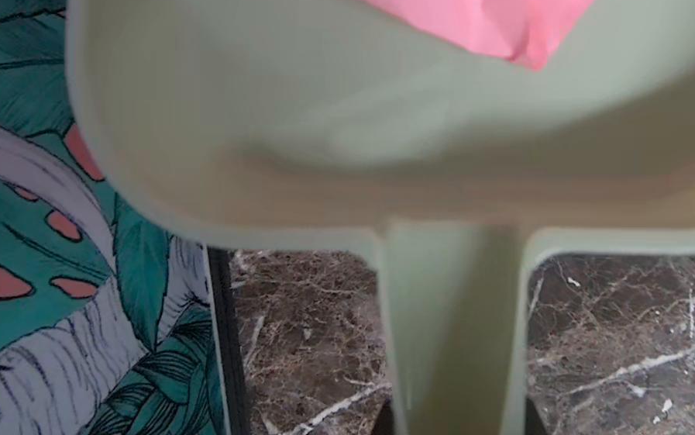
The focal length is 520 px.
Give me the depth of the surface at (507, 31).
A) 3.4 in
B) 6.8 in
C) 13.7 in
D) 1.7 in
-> A)
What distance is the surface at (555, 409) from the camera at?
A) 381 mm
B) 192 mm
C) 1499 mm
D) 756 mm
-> A)
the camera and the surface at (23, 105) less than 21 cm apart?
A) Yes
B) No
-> B)
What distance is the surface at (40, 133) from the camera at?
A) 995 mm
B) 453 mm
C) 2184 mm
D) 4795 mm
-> B)
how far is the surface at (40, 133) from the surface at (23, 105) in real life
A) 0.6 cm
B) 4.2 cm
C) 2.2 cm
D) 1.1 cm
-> C)
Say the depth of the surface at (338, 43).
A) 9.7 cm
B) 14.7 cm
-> A)
